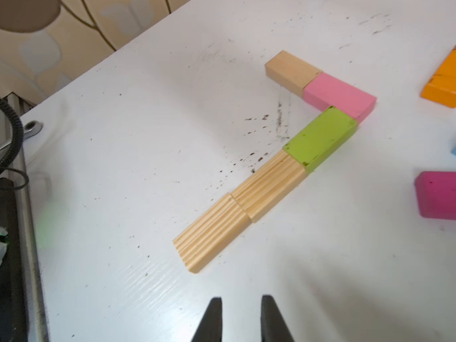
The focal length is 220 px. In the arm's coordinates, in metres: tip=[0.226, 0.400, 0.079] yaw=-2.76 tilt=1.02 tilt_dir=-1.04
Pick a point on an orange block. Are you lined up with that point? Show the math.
Orange block: at (450, 83)
Where the gripper would land, going straight down: (262, 318)
Error right in the picture ~ 0.168 m
Error up in the picture ~ 0.161 m
Picture right, in the arm's axes = (cos(yaw), sin(yaw)) = (cos(-2.76), sin(-2.76)) = (-0.928, -0.372)
Picture up, in the arm's axes = (-sin(yaw), cos(yaw)) = (0.372, -0.928)
Move = error right * picture right + error up * picture up = 0.168 * (-0.928, -0.372) + 0.161 * (0.372, -0.928) = (-0.096, -0.212) m
Target = tip + move = (0.226, 0.400) + (-0.096, -0.212) = (0.130, 0.188) m
Length of the move = sqrt((-0.096)**2 + (-0.212)**2) = 0.233 m
Lined up (within 0.02 m)? 0.233 >= 0.02, so no
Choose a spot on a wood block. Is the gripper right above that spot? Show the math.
Wood block: at (223, 222)
Where the gripper would land, going straight down: (262, 318)
Error right in the picture ~ -0.028 m
Error up in the picture ~ 0.063 m
Picture right, in the arm's axes = (cos(yaw), sin(yaw)) = (cos(-2.76), sin(-2.76)) = (-0.928, -0.372)
Picture up, in the arm's axes = (-sin(yaw), cos(yaw)) = (0.372, -0.928)
Move = error right * picture right + error up * picture up = -0.028 * (-0.928, -0.372) + 0.063 * (0.372, -0.928) = (0.049, -0.048) m
Target = tip + move = (0.226, 0.400) + (0.049, -0.048) = (0.275, 0.352) m
Length of the move = sqrt(0.049**2 + (-0.048)**2) = 0.069 m
Lined up (within 0.02 m)? 0.069 >= 0.02, so no
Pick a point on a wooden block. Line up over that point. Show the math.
Wooden block: at (261, 192)
Where the gripper would land, going straight down: (262, 318)
Error right in the picture ~ 0.004 m
Error up in the picture ~ 0.086 m
Picture right, in the arm's axes = (cos(yaw), sin(yaw)) = (cos(-2.76), sin(-2.76)) = (-0.928, -0.372)
Picture up, in the arm's axes = (-sin(yaw), cos(yaw)) = (0.372, -0.928)
Move = error right * picture right + error up * picture up = 0.004 * (-0.928, -0.372) + 0.086 * (0.372, -0.928) = (0.028, -0.081) m
Target = tip + move = (0.226, 0.400) + (0.028, -0.081) = (0.254, 0.319) m
Length of the move = sqrt(0.028**2 + (-0.081)**2) = 0.086 m
Lined up to begin with (within 0.02 m)? 0.086 >= 0.02, so no
